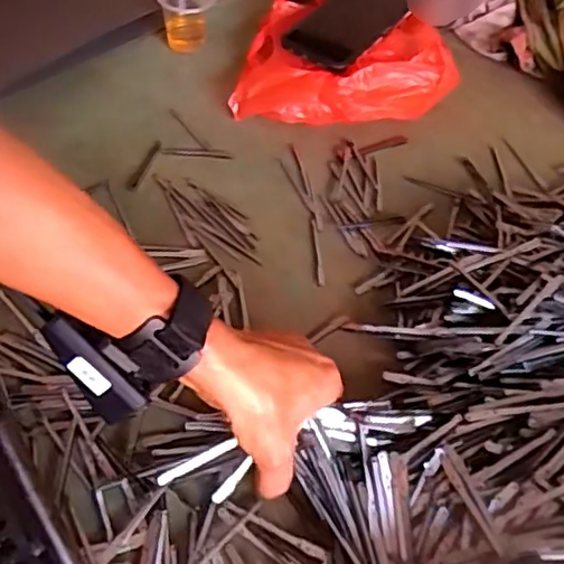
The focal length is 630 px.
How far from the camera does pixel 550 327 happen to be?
454 millimetres

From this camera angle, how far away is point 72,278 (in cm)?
29.7

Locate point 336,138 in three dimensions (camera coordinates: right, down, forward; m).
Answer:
(0.052, -0.144, 0.615)

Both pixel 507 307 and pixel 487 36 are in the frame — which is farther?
pixel 487 36

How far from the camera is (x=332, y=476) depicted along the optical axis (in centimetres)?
40.9

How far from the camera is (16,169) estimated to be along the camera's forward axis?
0.871 ft

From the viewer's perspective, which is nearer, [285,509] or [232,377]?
[232,377]

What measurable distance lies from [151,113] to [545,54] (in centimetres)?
43.4

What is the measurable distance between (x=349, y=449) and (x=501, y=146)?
0.37 metres

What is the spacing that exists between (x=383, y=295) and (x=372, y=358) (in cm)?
5.4

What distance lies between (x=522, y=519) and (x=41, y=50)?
594 millimetres

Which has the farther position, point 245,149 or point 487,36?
point 487,36

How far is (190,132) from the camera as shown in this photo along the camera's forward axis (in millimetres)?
594

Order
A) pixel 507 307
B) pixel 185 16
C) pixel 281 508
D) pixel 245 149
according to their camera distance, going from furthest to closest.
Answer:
1. pixel 185 16
2. pixel 245 149
3. pixel 507 307
4. pixel 281 508

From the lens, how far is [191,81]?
636 mm

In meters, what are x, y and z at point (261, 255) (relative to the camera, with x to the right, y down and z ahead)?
(-0.019, -0.025, 0.527)

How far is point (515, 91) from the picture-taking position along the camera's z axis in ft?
2.28

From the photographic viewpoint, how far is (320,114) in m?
0.60

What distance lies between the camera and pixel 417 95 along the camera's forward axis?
24.05 inches

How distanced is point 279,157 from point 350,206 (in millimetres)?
85

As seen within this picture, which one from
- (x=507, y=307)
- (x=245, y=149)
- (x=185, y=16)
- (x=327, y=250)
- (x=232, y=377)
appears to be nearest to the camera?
(x=232, y=377)

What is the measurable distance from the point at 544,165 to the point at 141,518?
1.592 feet

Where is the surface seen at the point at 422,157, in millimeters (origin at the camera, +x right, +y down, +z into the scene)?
(136, -125, 619)
